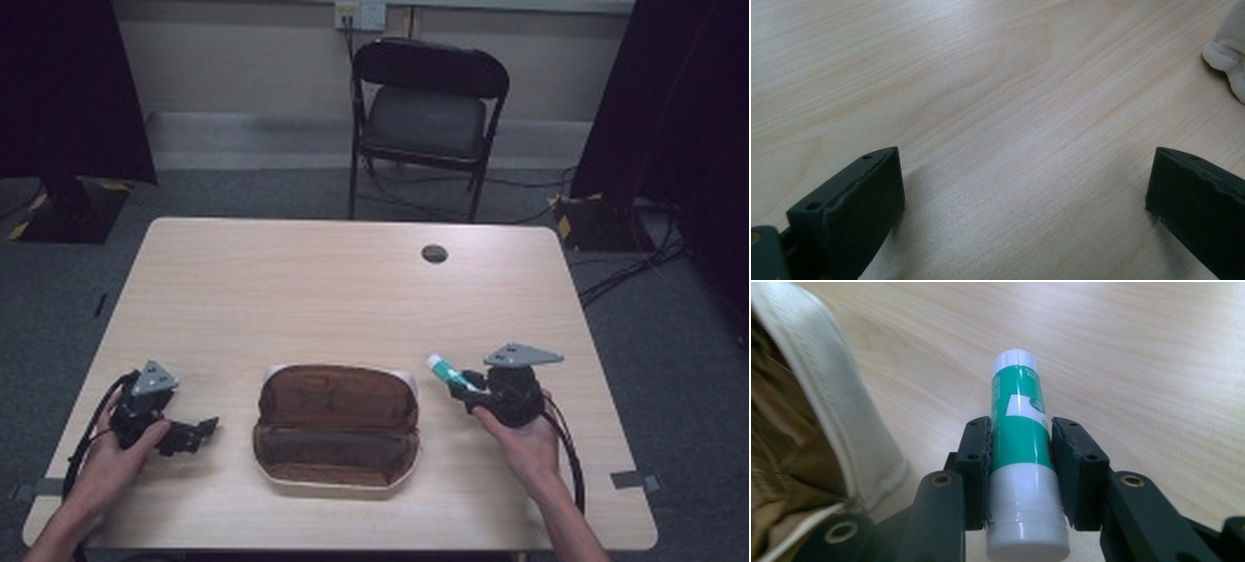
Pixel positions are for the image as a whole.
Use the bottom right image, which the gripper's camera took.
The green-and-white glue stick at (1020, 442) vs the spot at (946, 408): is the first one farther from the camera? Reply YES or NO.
NO

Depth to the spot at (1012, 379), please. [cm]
Maybe 13.8cm.

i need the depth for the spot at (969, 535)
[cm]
Maybe 13.6cm.

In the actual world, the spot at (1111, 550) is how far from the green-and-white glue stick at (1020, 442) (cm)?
Roughly 4.2cm.

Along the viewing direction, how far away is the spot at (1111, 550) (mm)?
Somewhere near 67mm.

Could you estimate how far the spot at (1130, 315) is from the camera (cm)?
I'd estimate 22.8cm.

